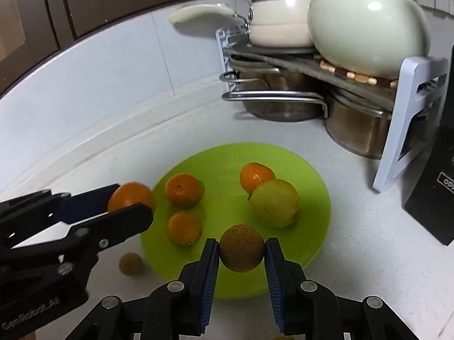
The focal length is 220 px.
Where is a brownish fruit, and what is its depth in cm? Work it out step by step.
Pixel: (242, 247)
Edges: (241, 224), (241, 273)
Size in pixels = 273 - 224 = 49 px
True size ≈ 2.6 cm
Distance from the camera = focal length × true size / size in pixels = 220 × 2.6 / 49 = 11.7 cm
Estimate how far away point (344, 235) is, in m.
0.217
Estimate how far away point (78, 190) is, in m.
0.347
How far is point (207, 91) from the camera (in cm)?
47.6
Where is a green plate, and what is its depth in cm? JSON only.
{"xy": [308, 169], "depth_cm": 26.5}
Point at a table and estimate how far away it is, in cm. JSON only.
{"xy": [383, 261], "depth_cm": 18.6}
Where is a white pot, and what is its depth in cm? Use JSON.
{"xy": [365, 23], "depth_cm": 14.5}
